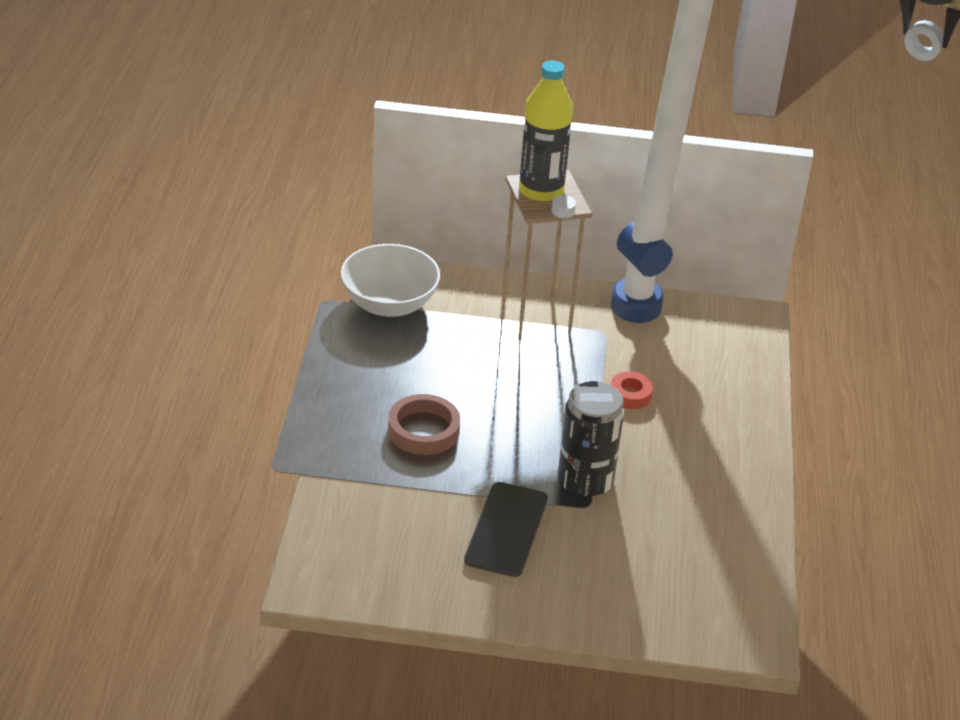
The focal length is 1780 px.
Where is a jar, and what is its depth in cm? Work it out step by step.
Location: (590, 438)
Edges: (584, 495), (598, 381)
Apparent span = sqrt((598 - 584)^2 + (495 - 381)^2) = 115 px
Real span ≈ 15.7 cm
Depth = focal length * real span / apparent span = 1780 * 15.7 / 115 = 243.0 cm
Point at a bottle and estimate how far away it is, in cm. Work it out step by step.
Location: (546, 136)
Edges: (524, 128), (569, 133)
Apparent span = sqrt((569 - 524)^2 + (133 - 128)^2) = 45 px
Real span ≈ 6.2 cm
Depth = focal length * real span / apparent span = 1780 * 6.2 / 45 = 245.2 cm
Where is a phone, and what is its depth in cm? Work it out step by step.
Location: (506, 529)
Edges: (479, 519), (534, 538)
Apparent span = sqrt((534 - 479)^2 + (538 - 519)^2) = 58 px
Real span ≈ 7.7 cm
Depth = focal length * real span / apparent span = 1780 * 7.7 / 58 = 236.3 cm
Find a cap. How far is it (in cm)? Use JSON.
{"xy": [563, 206], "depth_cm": 248.5}
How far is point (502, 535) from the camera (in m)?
2.306
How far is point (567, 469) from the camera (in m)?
2.363
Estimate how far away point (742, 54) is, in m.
4.543
